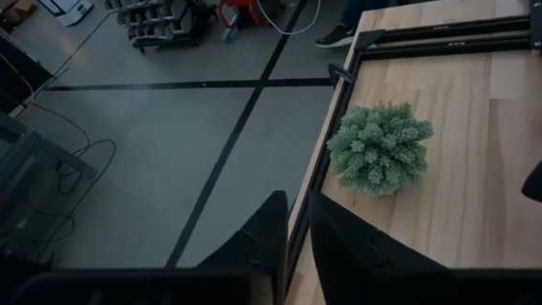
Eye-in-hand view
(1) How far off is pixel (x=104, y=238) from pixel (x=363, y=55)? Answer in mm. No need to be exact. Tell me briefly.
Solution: About 1971mm, straight-line.
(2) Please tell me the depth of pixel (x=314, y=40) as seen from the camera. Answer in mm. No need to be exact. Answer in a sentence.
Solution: It's about 2286mm away.
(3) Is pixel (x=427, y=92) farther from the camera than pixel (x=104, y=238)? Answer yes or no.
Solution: no
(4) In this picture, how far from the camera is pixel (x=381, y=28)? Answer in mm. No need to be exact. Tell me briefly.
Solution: 748mm, roughly.
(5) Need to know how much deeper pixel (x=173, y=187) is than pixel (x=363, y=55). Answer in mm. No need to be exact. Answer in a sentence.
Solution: Depth difference is 1285mm.
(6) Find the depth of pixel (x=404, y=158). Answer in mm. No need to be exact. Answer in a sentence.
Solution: It's 424mm away.
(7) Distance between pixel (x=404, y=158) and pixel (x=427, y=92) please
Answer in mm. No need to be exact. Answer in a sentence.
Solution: They're about 245mm apart.
